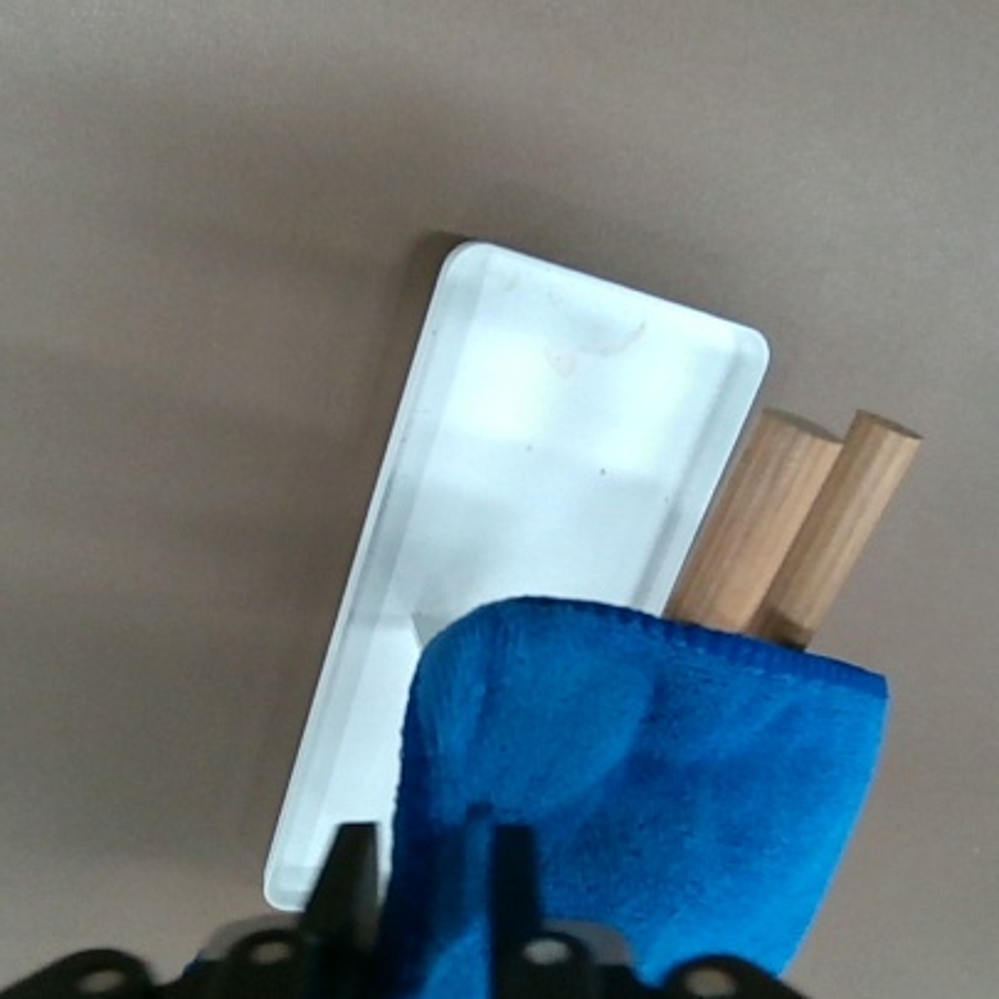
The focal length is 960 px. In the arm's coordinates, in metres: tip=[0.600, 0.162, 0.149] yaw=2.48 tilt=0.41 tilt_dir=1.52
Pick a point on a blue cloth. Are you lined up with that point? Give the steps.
Blue cloth: at (686, 768)
Where the gripper would land: (433, 919)
Error right in the picture ~ 0.048 m
Error up in the picture ~ 0.018 m
Picture right, in the arm's axes = (cos(yaw), sin(yaw)) = (cos(2.48), sin(2.48)) = (-0.789, 0.614)
Picture up, in the arm's axes = (-sin(yaw), cos(yaw)) = (-0.614, -0.789)
Move = error right * picture right + error up * picture up = 0.048 * (-0.789, 0.614) + 0.018 * (-0.614, -0.789) = (-0.049, 0.015) m
Target = tip + move = (0.600, 0.162) + (-0.049, 0.015) = (0.551, 0.177) m
Length of the move = sqrt((-0.049)**2 + 0.015**2) = 0.051 m
Lined up (within 0.02 m)? 0.051 >= 0.02, so no
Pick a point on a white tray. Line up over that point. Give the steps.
White tray: at (575, 405)
Where the gripper would land: (433, 919)
Error right in the picture ~ 0.076 m
Error up in the picture ~ 0.045 m
Picture right, in the arm's axes = (cos(yaw), sin(yaw)) = (cos(2.48), sin(2.48)) = (-0.789, 0.614)
Picture up, in the arm's axes = (-sin(yaw), cos(yaw)) = (-0.614, -0.789)
Move = error right * picture right + error up * picture up = 0.076 * (-0.789, 0.614) + 0.045 * (-0.614, -0.789) = (-0.088, 0.011) m
Target = tip + move = (0.600, 0.162) + (-0.088, 0.011) = (0.512, 0.173) m
Length of the move = sqrt((-0.088)**2 + 0.011**2) = 0.089 m
Lined up already (within 0.02 m)? 0.089 >= 0.02, so no
